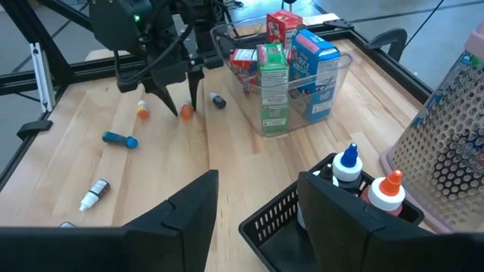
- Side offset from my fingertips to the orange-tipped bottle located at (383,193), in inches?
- Right: 4.6 in
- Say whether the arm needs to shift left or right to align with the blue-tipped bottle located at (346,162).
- Right
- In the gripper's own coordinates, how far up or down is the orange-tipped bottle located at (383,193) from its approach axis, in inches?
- Down: 2.6 in
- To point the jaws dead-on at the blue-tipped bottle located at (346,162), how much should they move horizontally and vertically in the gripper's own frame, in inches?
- Right: 3.6 in, down: 1.9 in
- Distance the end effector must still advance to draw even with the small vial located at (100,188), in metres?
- 0.207 m
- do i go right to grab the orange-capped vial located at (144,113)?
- No
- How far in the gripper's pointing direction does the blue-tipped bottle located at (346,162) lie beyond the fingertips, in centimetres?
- 11.7 cm
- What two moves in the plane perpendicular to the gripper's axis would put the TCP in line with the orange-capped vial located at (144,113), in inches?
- Left: 7.8 in, down: 2.7 in
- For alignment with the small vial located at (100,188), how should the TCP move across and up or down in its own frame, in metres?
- Left: 0.213 m, down: 0.137 m
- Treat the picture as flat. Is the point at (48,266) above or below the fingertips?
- Below
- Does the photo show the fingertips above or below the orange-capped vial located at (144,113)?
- Below
